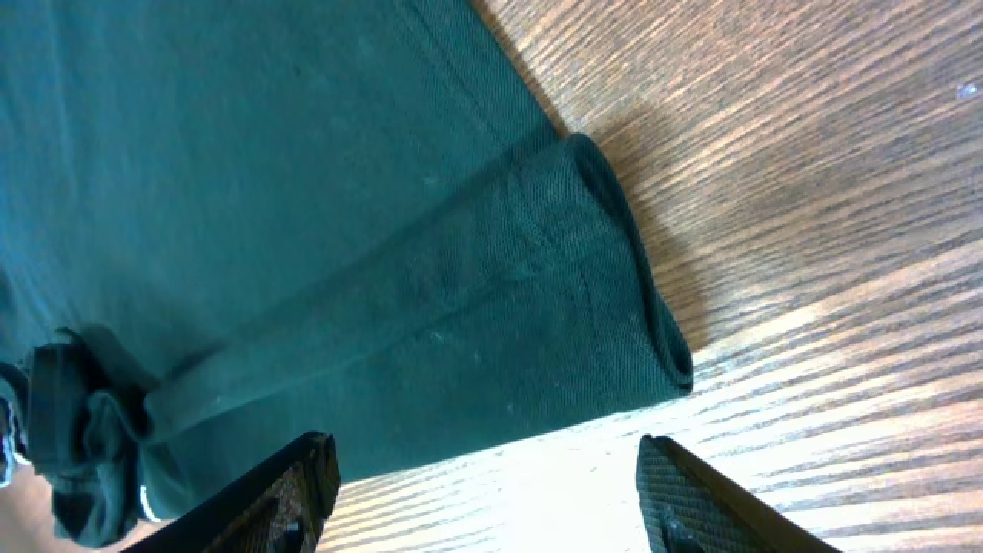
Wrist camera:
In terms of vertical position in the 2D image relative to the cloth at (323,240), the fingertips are further down.
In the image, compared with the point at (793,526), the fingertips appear higher.
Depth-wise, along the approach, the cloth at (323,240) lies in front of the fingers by 0.107 metres.
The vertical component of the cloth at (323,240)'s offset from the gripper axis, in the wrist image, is 0.004 metres up.
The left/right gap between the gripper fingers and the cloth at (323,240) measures 0.063 metres left.
